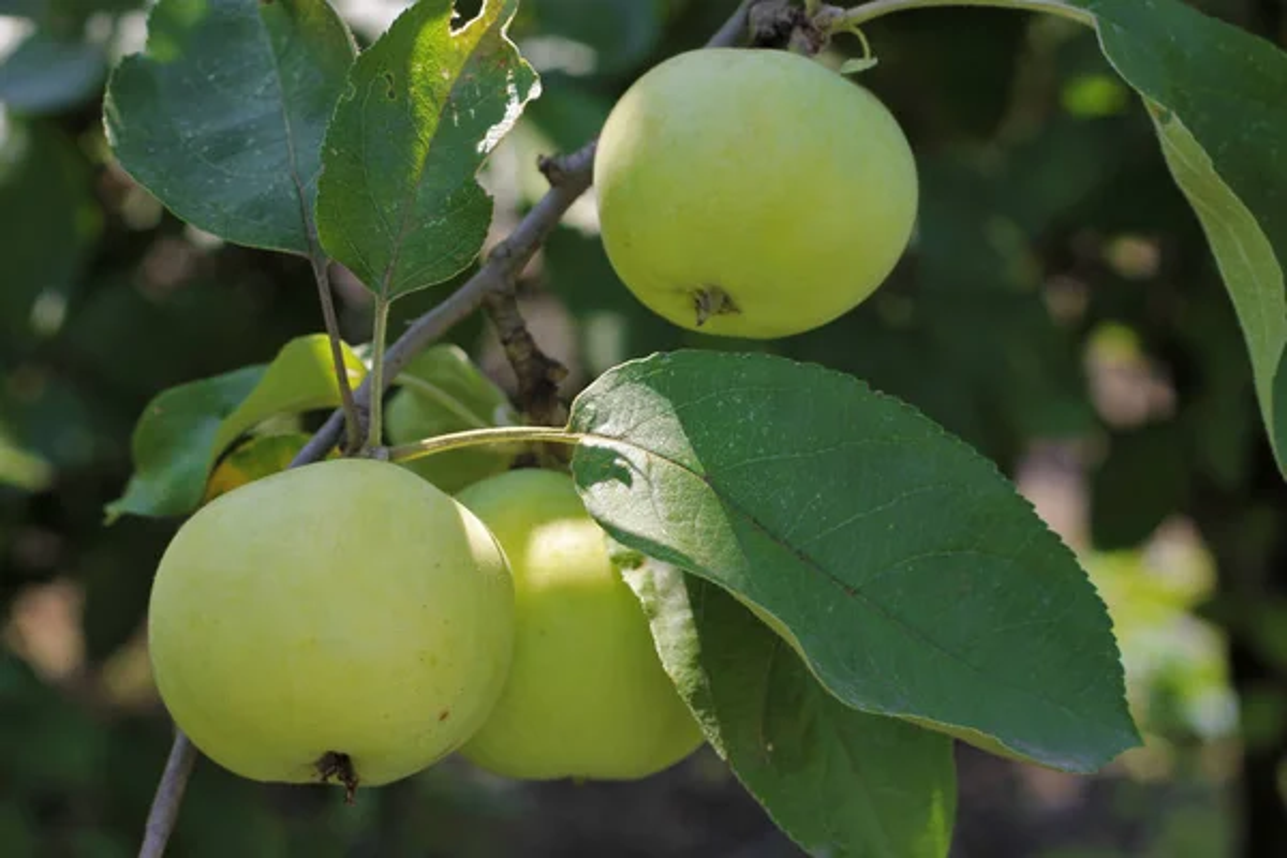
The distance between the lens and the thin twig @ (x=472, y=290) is 17.4 inches.
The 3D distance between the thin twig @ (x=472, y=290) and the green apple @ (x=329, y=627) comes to 3.7 inches.
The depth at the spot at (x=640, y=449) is 15.6 inches.
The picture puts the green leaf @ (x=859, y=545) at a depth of 15.4 inches.
